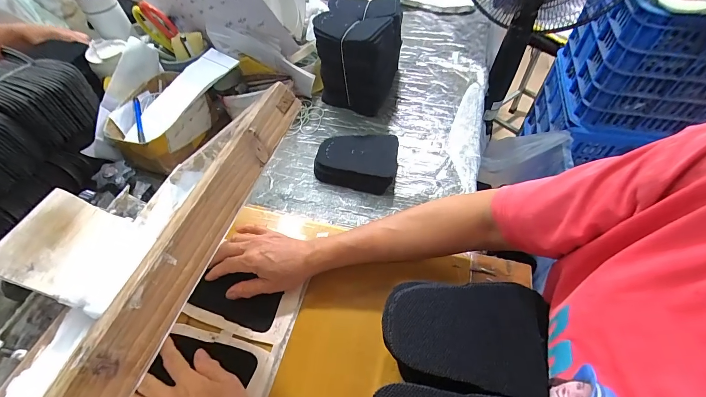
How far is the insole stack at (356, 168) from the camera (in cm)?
58.2
